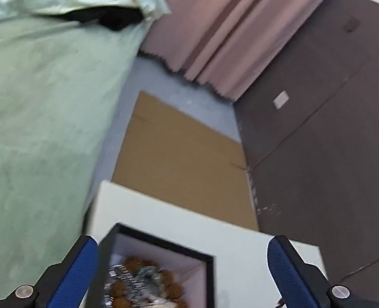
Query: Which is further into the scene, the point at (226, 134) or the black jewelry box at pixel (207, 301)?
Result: The point at (226, 134).
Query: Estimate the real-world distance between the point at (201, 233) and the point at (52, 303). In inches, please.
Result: 11.1 in.
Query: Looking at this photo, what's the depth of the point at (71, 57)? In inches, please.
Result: 16.6 in.
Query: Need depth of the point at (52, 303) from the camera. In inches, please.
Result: 2.5 in.
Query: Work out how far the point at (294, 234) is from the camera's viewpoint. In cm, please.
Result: 93.5 cm.
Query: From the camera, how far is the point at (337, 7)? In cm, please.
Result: 120.3 cm.
